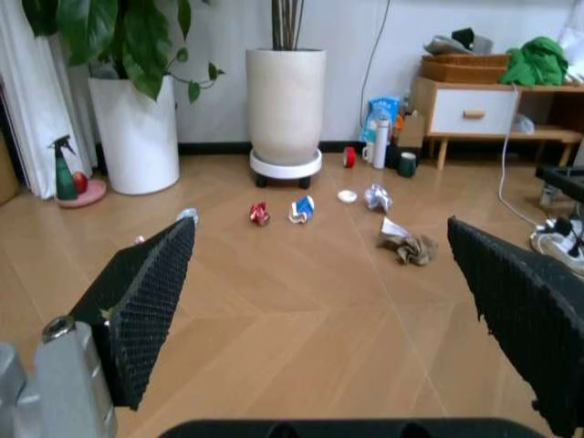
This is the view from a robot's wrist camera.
Report the depth value at the spot at <272, 82>. 1.34 meters.
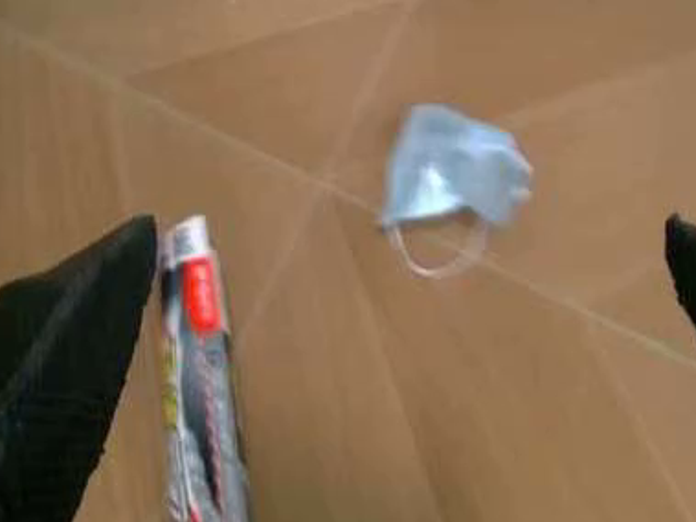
Report the depth value at the spot at <397, 392>. 0.38 meters.
